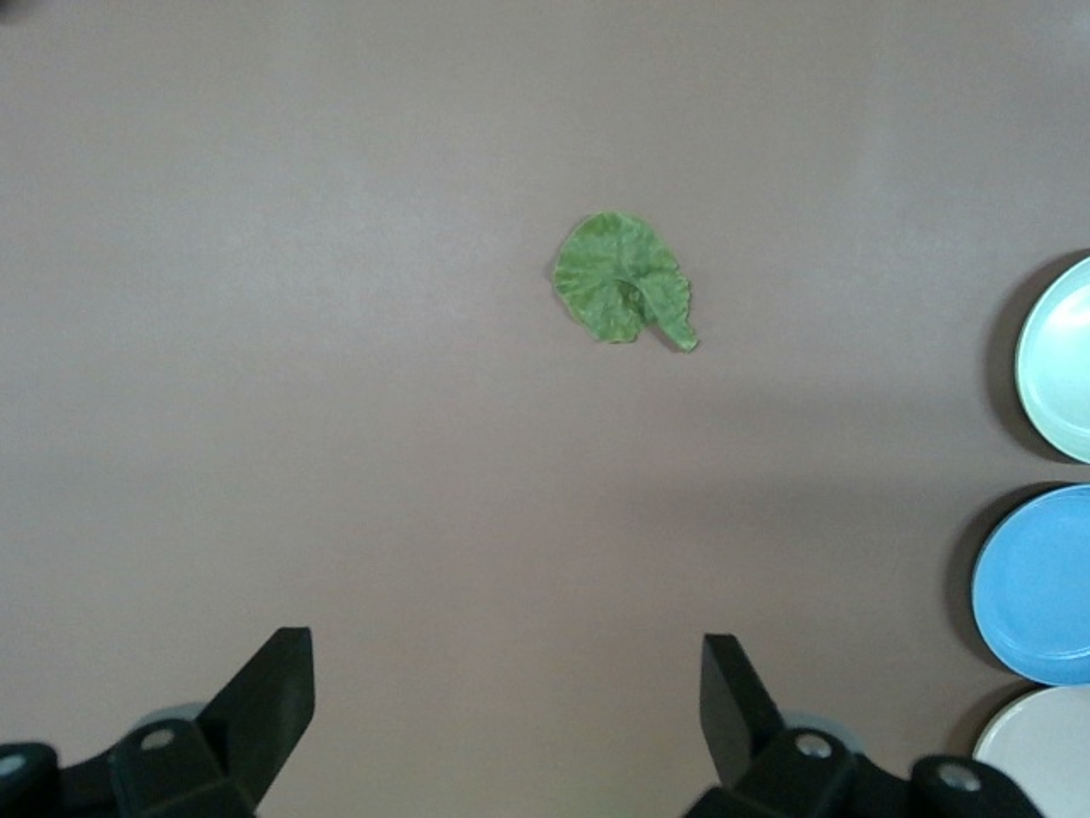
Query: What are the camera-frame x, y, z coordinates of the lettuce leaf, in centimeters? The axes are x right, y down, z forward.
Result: (6.2, -12.1, 59.6)
